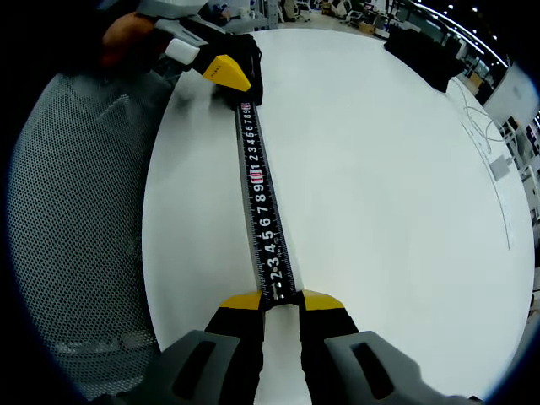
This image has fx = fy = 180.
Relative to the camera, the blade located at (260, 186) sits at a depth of 0.142 meters.
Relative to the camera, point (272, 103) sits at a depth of 0.193 meters.
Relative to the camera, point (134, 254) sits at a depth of 0.137 meters.
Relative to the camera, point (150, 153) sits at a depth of 0.183 meters.
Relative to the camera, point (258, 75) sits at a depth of 0.153 meters.
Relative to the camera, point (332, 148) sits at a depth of 0.167 meters.
